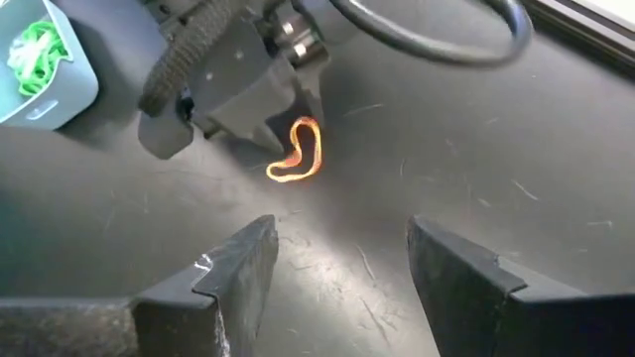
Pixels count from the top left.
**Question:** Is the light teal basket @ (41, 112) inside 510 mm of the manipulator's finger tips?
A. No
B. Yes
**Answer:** B

